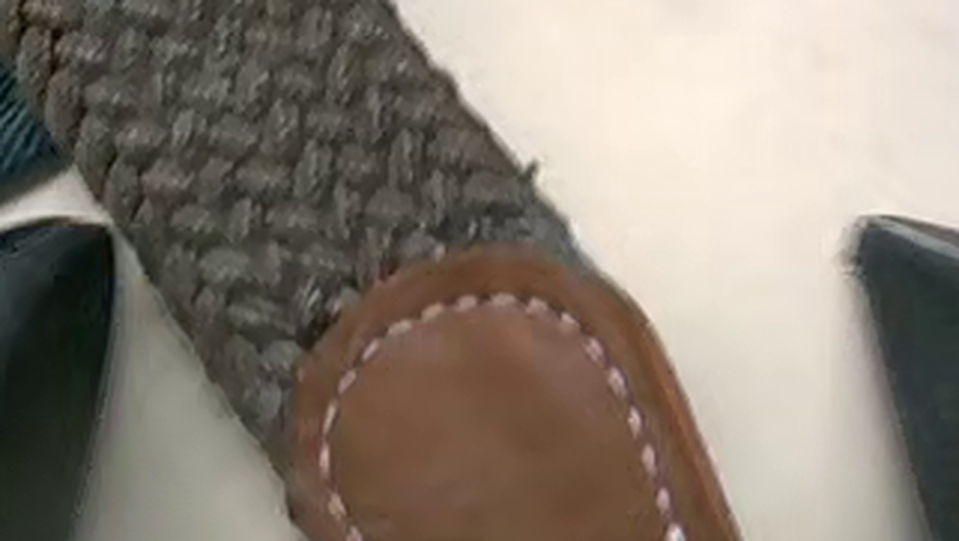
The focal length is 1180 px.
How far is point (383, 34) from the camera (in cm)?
9.7
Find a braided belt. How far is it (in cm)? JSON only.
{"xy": [467, 410], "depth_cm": 8.5}
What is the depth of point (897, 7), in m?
0.115
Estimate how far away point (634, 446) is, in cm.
8.4
